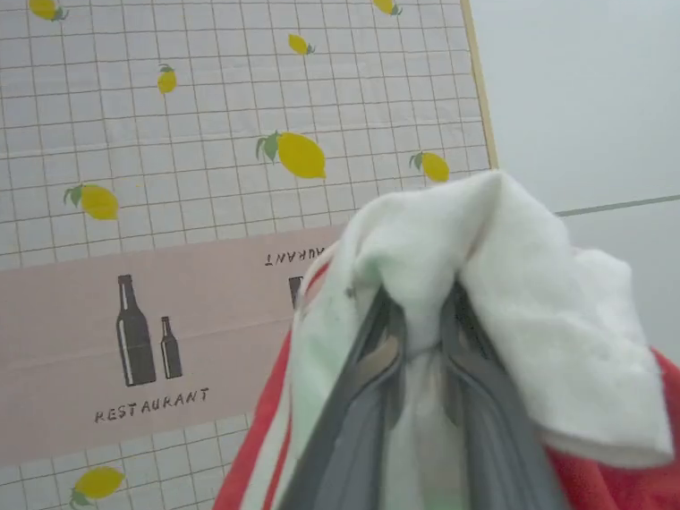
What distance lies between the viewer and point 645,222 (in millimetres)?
1069

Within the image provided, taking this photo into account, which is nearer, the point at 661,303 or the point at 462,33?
the point at 462,33

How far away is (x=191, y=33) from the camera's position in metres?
0.826

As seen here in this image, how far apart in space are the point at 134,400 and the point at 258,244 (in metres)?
0.330

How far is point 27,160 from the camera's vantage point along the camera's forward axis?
0.782 metres

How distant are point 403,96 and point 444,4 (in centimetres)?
22.8

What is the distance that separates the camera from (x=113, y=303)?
2.563ft

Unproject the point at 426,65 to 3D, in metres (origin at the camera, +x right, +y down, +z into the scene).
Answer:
(0.175, -0.385, 0.873)

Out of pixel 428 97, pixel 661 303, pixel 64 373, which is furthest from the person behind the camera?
pixel 661 303

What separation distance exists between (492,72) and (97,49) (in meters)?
0.815

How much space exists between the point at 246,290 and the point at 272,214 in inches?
5.66

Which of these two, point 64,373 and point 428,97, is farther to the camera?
point 428,97

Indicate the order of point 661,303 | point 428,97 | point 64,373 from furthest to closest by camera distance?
1. point 661,303
2. point 428,97
3. point 64,373

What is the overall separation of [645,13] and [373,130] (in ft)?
2.321

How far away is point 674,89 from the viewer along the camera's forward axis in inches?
43.27

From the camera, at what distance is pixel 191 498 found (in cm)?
77.0

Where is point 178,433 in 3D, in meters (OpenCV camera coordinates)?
(-0.272, 0.303, 0.776)

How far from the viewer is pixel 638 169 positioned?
3.549 ft

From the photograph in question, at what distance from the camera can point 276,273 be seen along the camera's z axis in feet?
2.655

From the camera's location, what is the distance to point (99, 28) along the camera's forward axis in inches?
31.85

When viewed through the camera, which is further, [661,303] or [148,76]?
[661,303]

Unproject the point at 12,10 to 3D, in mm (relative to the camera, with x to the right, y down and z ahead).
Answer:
(-547, -410, 796)

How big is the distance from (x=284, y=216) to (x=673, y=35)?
3.229 feet
